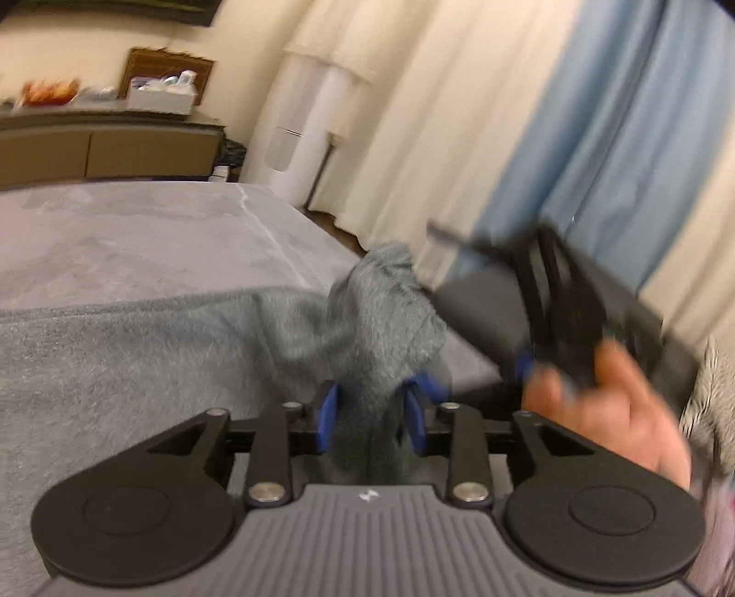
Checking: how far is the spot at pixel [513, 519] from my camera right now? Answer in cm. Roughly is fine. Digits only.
5

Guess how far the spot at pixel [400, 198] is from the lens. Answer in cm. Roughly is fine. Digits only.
172

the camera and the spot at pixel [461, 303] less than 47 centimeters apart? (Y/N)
N

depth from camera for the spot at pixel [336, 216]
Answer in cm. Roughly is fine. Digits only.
201

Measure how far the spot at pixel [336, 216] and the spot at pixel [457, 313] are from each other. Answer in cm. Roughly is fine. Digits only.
139

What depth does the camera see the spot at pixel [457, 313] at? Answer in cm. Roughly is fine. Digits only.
81

